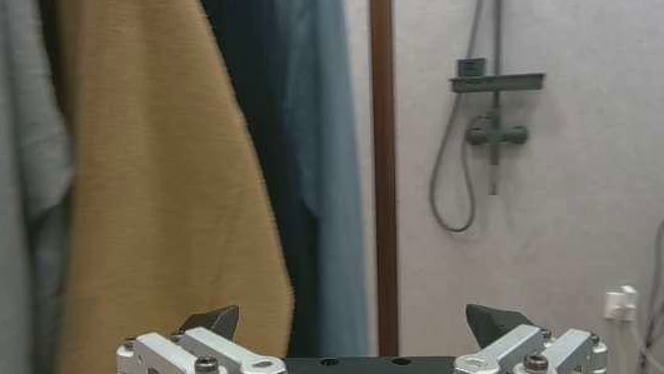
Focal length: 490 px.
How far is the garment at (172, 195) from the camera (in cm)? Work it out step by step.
Physical size ~ 13.2 cm
Opposite edges: (74, 194), (267, 196)
Size in the image = sqrt((267 - 74)**2 + (196 - 194)**2) = 193 px
Distance from the camera = focal length * physical size / size in the image = 490 * 13.2 / 193 = 33.5 cm
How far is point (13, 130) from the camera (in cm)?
28.8
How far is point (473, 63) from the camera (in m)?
1.513
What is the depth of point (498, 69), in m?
1.550
